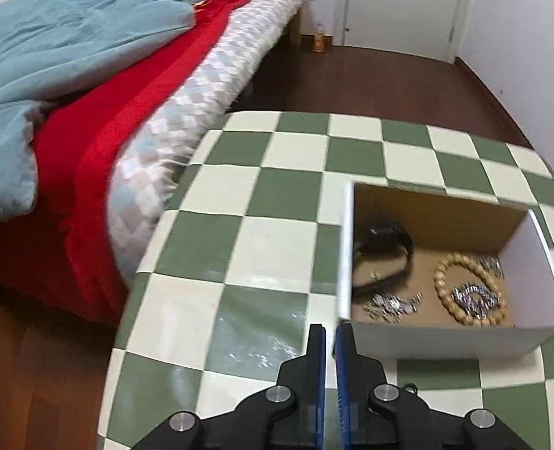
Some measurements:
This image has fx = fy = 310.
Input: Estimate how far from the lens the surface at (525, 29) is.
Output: 946 millimetres
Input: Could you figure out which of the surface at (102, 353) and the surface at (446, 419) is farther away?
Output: The surface at (102, 353)
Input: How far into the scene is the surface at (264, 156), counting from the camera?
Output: 388 millimetres
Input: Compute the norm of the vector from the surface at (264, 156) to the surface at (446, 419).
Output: 363 millimetres
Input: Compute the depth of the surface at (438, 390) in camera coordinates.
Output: 193 millimetres
